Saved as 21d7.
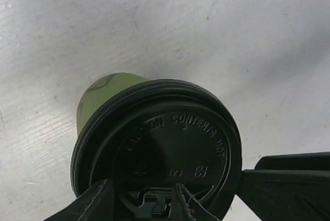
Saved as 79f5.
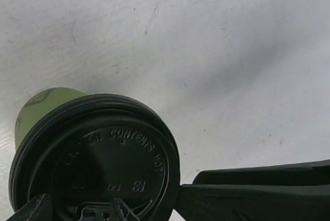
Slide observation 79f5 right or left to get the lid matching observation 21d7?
right

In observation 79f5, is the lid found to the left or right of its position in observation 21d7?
left

